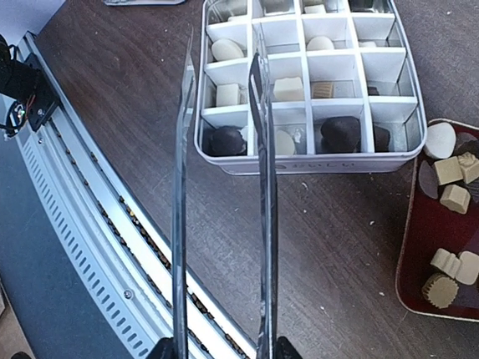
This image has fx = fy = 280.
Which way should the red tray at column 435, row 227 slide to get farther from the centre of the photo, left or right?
right
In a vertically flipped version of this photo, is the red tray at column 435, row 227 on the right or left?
right
